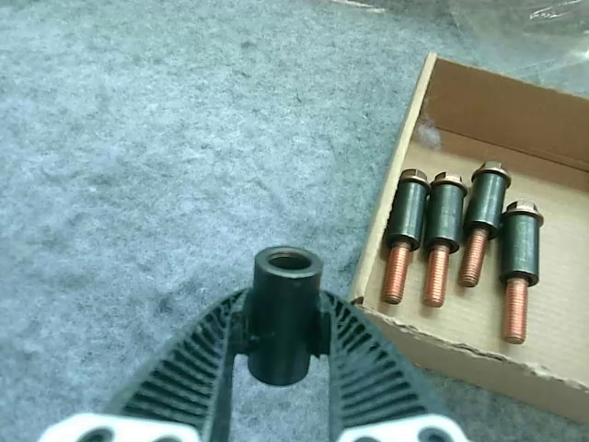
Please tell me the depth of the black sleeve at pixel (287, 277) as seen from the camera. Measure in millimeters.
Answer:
109 mm or so.
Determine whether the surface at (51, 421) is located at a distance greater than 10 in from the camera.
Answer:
no
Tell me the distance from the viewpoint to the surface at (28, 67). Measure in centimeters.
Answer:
The surface at (28, 67) sits about 26.9 cm away.
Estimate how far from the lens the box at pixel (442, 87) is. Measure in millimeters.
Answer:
239 mm from the camera.
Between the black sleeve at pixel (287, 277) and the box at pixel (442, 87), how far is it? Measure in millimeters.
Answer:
Roughly 180 mm.
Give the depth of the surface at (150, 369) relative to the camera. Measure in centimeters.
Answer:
Approximately 8.7 cm.
